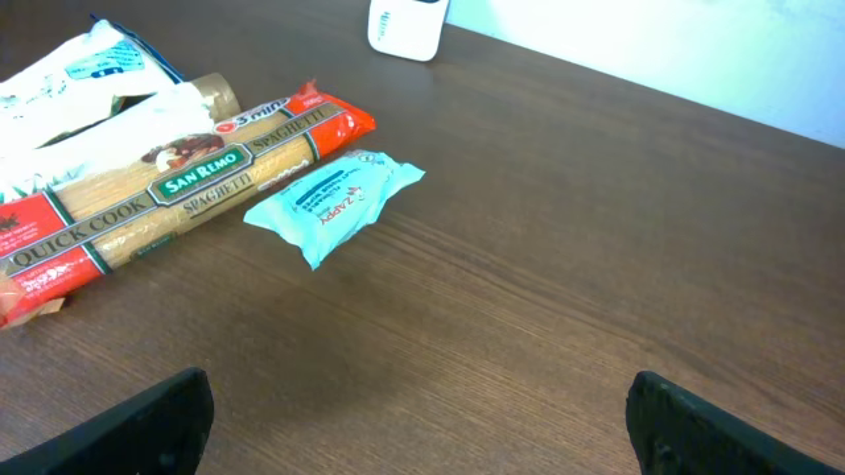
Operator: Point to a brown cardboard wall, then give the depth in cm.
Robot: I can't tell, because I don't see any brown cardboard wall.
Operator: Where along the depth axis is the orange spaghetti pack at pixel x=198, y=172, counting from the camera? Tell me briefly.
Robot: It's about 32.9 centimeters away.
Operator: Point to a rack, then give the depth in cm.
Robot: I can't tell, because I don't see any rack.
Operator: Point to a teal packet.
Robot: x=329, y=199
